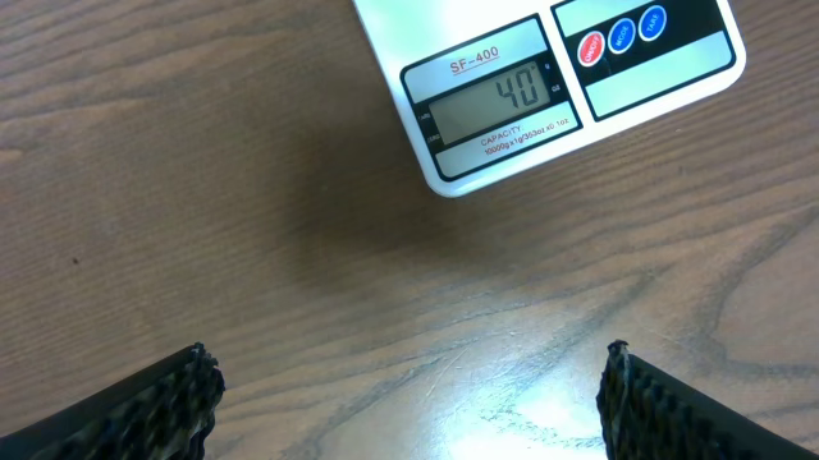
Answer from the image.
The forward distance from the fingertips along the gripper's pointing direction to the scale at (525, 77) is 13 centimetres.
For a straight-on approach to the scale, shift the end effector 5 centimetres to the right and 5 centimetres up.
